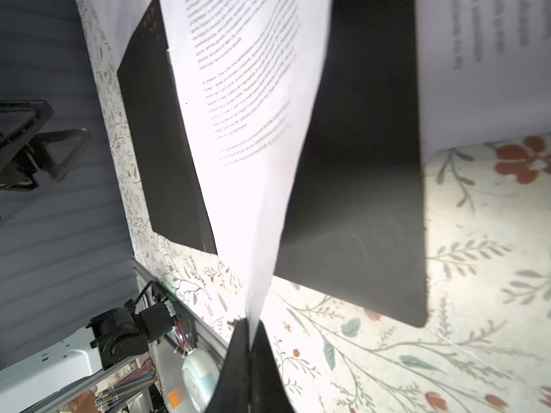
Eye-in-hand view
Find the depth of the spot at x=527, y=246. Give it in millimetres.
116

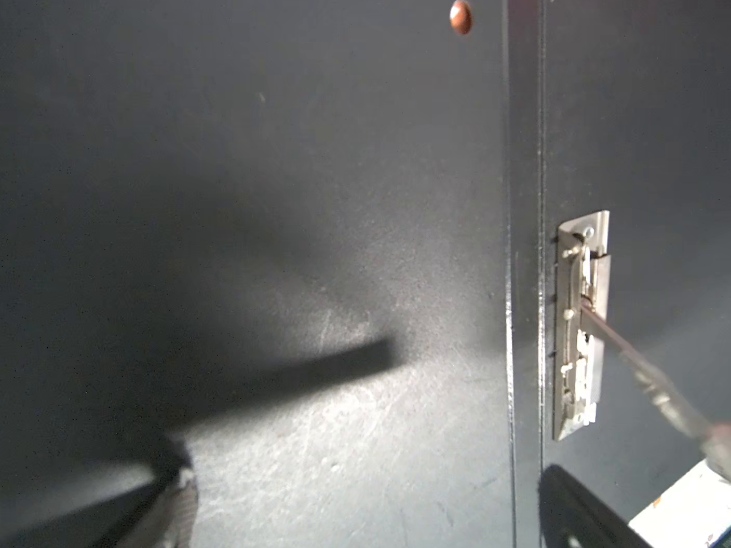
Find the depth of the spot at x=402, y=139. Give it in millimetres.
98

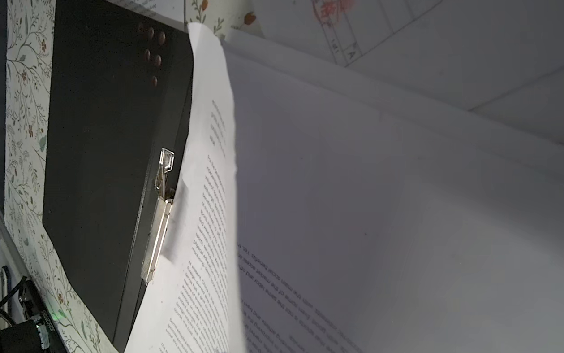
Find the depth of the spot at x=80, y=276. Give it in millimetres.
327

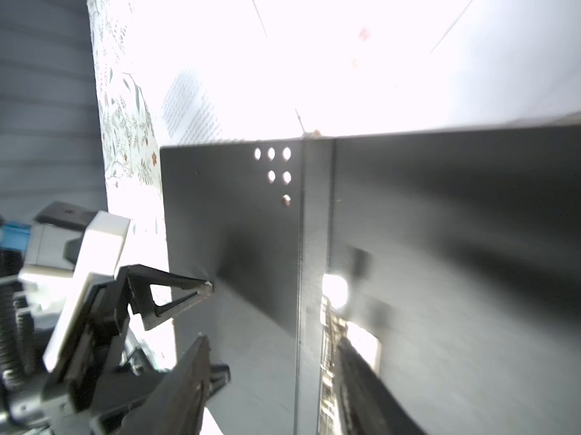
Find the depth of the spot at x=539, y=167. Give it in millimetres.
94

